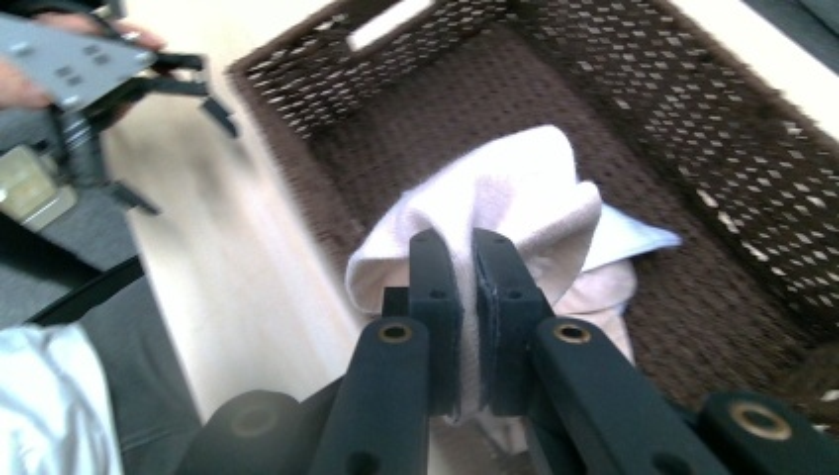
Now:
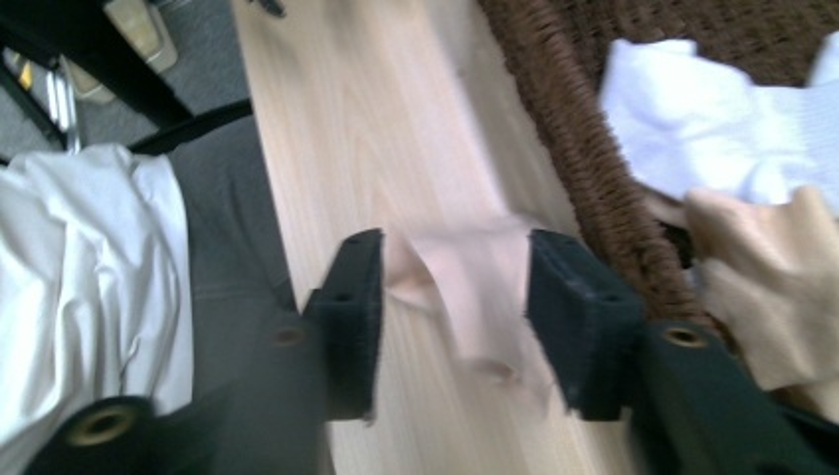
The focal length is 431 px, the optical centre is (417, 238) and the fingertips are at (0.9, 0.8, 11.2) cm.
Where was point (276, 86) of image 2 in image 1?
[166, 258]
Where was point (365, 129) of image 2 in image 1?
[243, 283]
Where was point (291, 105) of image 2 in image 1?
[182, 271]
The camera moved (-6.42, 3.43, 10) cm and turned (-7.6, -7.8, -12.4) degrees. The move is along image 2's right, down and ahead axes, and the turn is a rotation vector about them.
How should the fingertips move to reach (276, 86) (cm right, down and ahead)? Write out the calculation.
Same point in image 1: (166, 258)
Lens distortion: small
Corrected for the turn = (166, 258) rotated by (7.6, 7.8, 12.4) degrees = (244, 156)
Shift in y = 156 - 86 = 70 px
Pixels from centre = 156 - 238 = -82 px
Depth = (focal length × move down - pixels from centre × move ahead) / shift = (431 × 3.43 - (-82) × 10) / 70 = (1478.33 - (-820)) / 70 = 2298.33 / 70 = 32.8 cm
Right of the camera ≈ -10.9 cm
Down from the camera ≈ -11.7 cm
From the fingertips = (right, down, depth) - fingertips = (-10.9, -11.7, 32.8) - (0.9, 0.8, 11.2) = (-11.8, -12.5, 21.6) cm
Between the fingers? no
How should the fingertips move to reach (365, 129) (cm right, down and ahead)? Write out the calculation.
Same point in image 1: (243, 283)
Lens distortion: small
Corrected for the turn = (243, 283) rotated by (7.6, 7.8, 12.4) degrees = (308, 195)
Shift in y = 195 - 129 = 66 px
Pixels from centre = 195 - 238 = -43 px
Depth = (focal length × move down - pixels from centre × move ahead) / shift = (431 × 3.43 - (-43) × 10) / 66 = (1478.33 - (-430)) / 66 = 1908.33 / 66 = 28.9 cm
Right of the camera = (x - centre x) × depth / focal length = (365 - 417) × 28.9 / 431 = -3.5 cm
Down from the camera = (y - centre y) × depth / focal length = (129 - 238) × 28.9 / 431 = -7.3 cm
From the fingertips = (right, down, depth) - fingertips = (-3.5, -7.3, 28.9) - (0.9, 0.8, 11.2) = (-4.4, -8.1, 17.7) cm
Between the fingers? no
